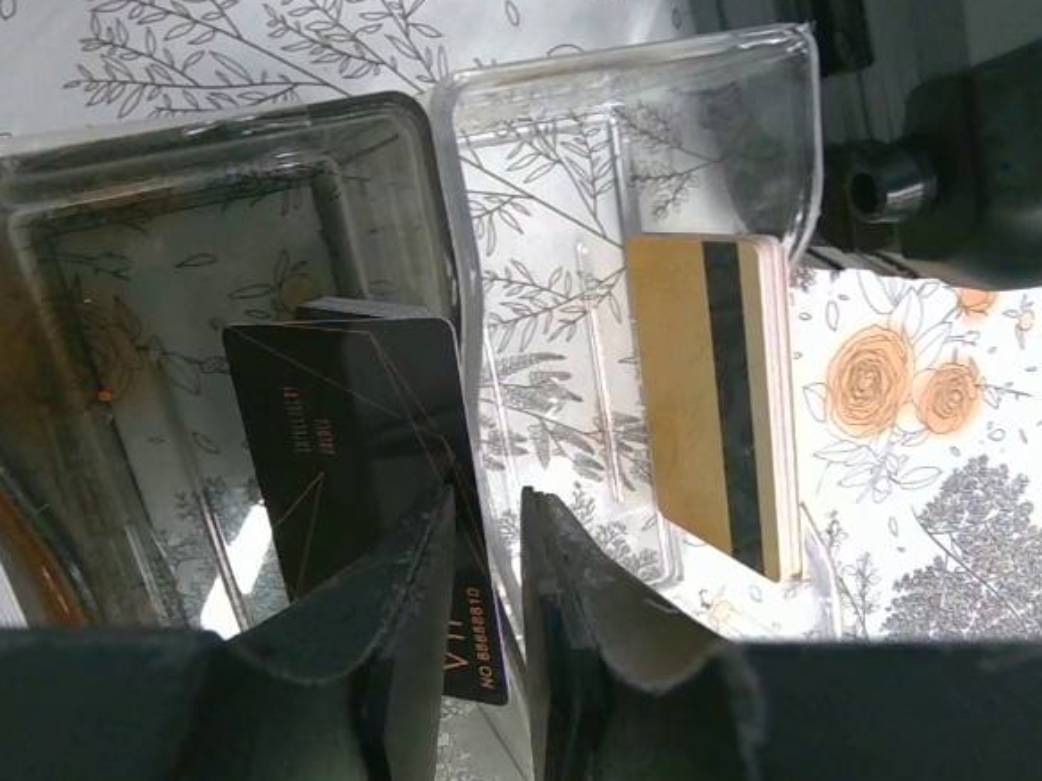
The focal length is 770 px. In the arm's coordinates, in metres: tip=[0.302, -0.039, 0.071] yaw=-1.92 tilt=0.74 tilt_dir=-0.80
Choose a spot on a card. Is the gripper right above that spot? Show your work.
Card: pixel (349, 385)
Going straight down, the gripper lands at: (407, 435)
Error right in the picture ≈ -0.028 m
Error up in the picture ≈ 0.026 m
Picture right, in the arm's axes = (cos(yaw), sin(yaw)) = (cos(-1.92), sin(-1.92)) = (-0.342, -0.940)
Picture up, in the arm's axes = (-sin(yaw), cos(yaw)) = (0.940, -0.342)
Move = error right * picture right + error up * picture up = -0.028 * (-0.342, -0.940) + 0.026 * (0.940, -0.342) = (0.034, 0.017) m
Goal = tip + move = (0.302, -0.039) + (0.034, 0.017) = (0.336, -0.022) m
Length of the move = sqrt(0.034^2 + 0.017^2) = 0.038 m
Lined up (within 0.02 m)? 0.038 >= 0.02, so no
